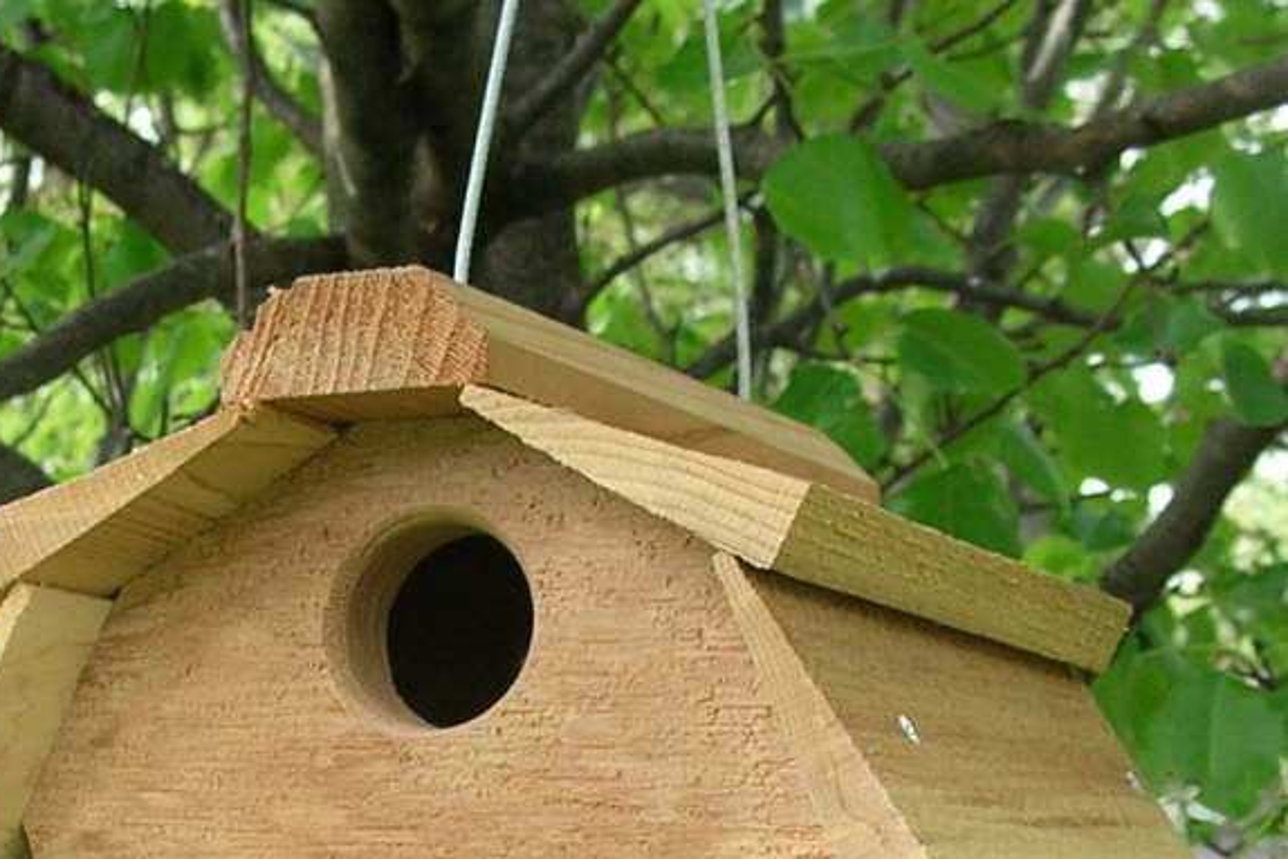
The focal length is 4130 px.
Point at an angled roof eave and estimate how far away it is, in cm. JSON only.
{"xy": [824, 537], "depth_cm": 71.3}
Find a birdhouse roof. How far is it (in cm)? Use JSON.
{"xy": [788, 537], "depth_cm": 69.9}
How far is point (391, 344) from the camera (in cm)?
73.4
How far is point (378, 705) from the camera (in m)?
0.772
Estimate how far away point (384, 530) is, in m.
0.766
